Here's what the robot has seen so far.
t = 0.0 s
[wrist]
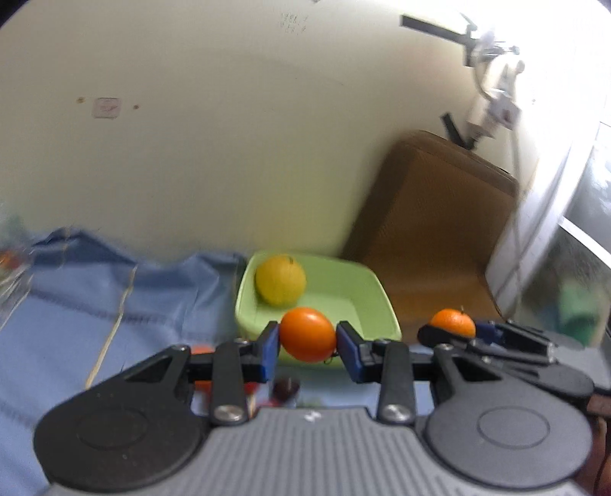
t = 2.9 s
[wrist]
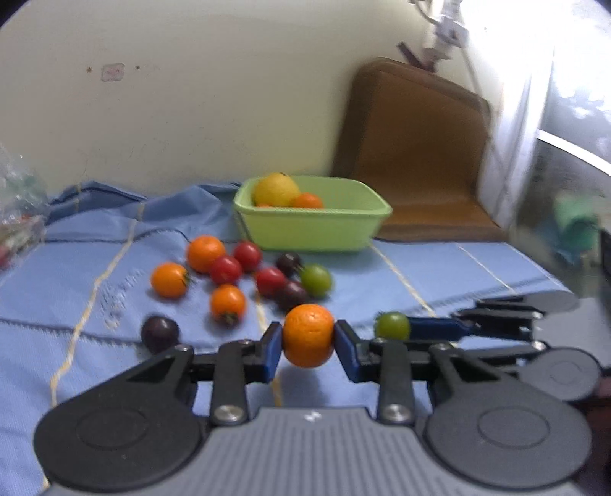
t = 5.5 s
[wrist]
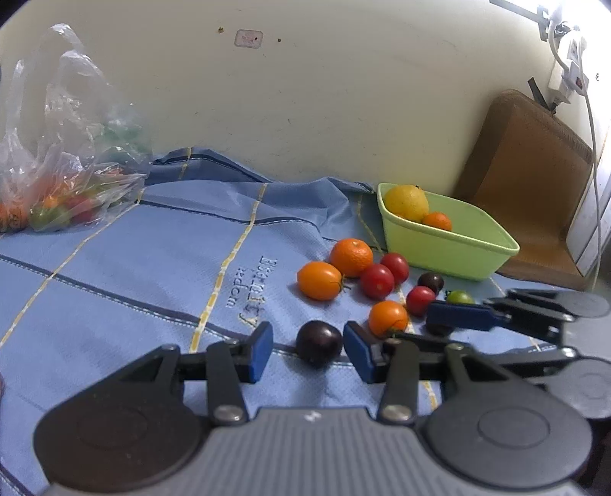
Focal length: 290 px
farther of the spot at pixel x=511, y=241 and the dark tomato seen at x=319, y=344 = spot at pixel x=511, y=241
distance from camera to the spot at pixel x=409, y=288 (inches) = 10.3
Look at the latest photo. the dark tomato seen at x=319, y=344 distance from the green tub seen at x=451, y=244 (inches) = 7.1
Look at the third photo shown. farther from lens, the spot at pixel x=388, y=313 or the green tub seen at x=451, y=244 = green tub seen at x=451, y=244
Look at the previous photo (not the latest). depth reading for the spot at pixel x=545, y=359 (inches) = 3.9
